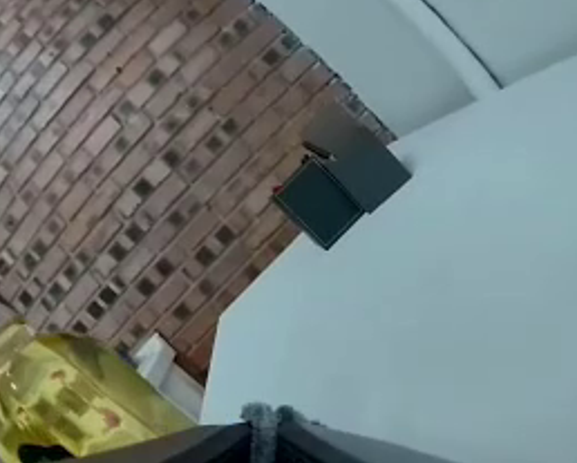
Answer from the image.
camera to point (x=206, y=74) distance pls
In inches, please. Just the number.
31.1

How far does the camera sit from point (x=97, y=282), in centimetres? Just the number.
79.8

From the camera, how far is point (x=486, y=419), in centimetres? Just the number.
11.5

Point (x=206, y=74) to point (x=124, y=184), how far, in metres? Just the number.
0.342

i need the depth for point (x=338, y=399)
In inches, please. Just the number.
7.9

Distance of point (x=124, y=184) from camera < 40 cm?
No

